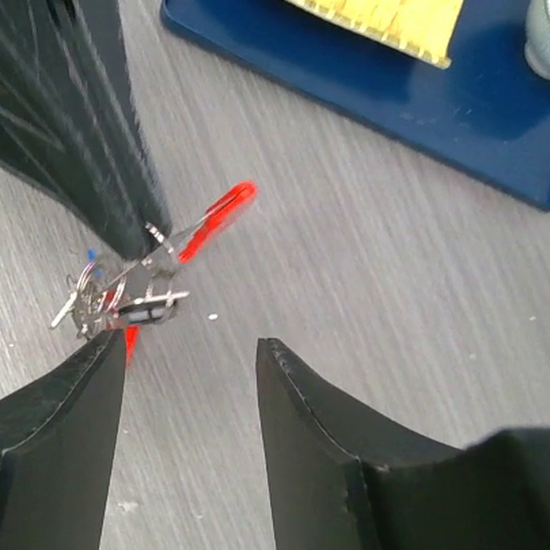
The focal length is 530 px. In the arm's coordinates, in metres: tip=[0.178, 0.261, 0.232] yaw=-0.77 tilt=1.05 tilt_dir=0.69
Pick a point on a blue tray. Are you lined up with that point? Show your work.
Blue tray: pixel (504, 125)
Spot straight below the gripper: (131, 361)
Gap right in the picture ≈ 0.297 m
Gap up in the picture ≈ 0.193 m
Picture right, in the arm's axes = (cos(yaw), sin(yaw)) = (cos(-0.77), sin(-0.77)) = (0.718, -0.696)
Picture up, in the arm's axes = (-sin(yaw), cos(yaw)) = (0.696, 0.718)
Move = gap right × picture right + gap up × picture up = 0.297 × (0.718, -0.696) + 0.193 × (0.696, 0.718) = (0.348, -0.068) m
Target = tip + move = (0.178, 0.261) + (0.348, -0.068) = (0.526, 0.193) m
Distance to move = √(0.348² + (-0.068)²) = 0.355 m
Lined up (within 0.02 m)? 0.355 ≥ 0.02, so no
